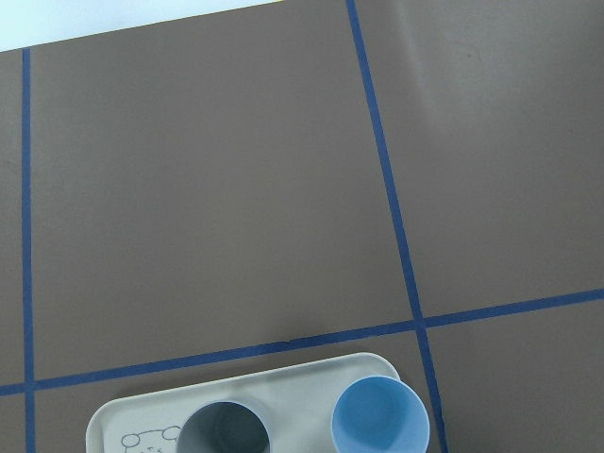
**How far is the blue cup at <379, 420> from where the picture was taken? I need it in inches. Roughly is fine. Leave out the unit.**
16

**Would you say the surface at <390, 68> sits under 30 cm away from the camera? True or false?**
False

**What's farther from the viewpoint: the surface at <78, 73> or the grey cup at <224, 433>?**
surface at <78, 73>

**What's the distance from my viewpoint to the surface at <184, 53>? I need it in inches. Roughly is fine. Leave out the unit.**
21

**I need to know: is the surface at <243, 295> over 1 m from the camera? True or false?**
False

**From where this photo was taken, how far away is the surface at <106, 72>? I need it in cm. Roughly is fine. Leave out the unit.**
52

